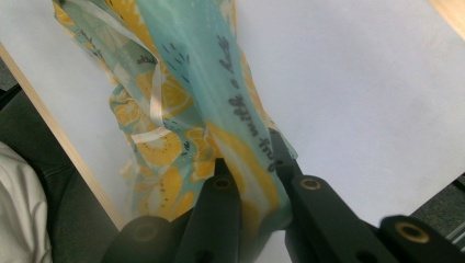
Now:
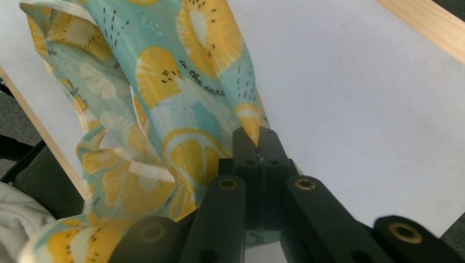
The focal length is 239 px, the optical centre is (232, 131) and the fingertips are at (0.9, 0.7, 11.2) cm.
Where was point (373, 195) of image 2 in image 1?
[360, 168]
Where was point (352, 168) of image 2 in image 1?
[343, 139]
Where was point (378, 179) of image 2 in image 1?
[367, 152]
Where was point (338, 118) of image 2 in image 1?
[336, 89]
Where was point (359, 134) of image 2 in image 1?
[354, 107]
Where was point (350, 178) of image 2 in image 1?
[340, 149]
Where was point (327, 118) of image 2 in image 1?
[325, 88]
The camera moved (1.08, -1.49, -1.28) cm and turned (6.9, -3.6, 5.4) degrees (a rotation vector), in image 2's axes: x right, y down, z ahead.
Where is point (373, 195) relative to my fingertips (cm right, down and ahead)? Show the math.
Same point in image 1: (360, 168)
Lens distortion: small
Without the rotation = (360, 168) rotated by (-6.9, 3.6, -5.4) degrees = (388, 186)
Parallax in x = 388 - 373 = 15 px
Pixels from centre = 388 - 232 = 156 px
Depth = (focal length · move right - pixels from centre · move ahead) / parallax = (239 · 1.08 - 156 · (-1.28)) / 15 = (258.12 - (-199.68)) / 15 = 457.8 / 15 = 30.5 cm
Right of the camera ≈ 18.2 cm
Down from the camera ≈ 8.3 cm
Offset = (right, down, depth) - fingertips = (18.2, 8.3, 30.5) - (0.9, 0.7, 11.2) = (17.3, 7.6, 19.3) cm
If I closed now, would that point be between the fingertips? no
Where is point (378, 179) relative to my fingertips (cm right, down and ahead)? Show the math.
Same point in image 1: (367, 152)
Lens distortion: small
Without the rotation = (367, 152) rotated by (-6.9, 3.6, -5.4) degrees = (393, 168)
Parallax in x = 393 - 378 = 15 px
Pixels from centre = 393 - 232 = 161 px
Depth = (focal length · move right - pixels from centre · move ahead) / parallax = (239 · 1.08 - 161 · (-1.28)) / 15 = (258.12 - (-206.08)) / 15 = 464.2 / 15 = 30.9 cm
Right of the camera ≈ 19.2 cm
Down from the camera ≈ 6.3 cm
Offset = (right, down, depth) - fingertips = (19.2, 6.3, 30.9) - (0.9, 0.7, 11.2) = (18.3, 5.6, 19.7) cm
If I closed now, would that point be between the fingertips? no
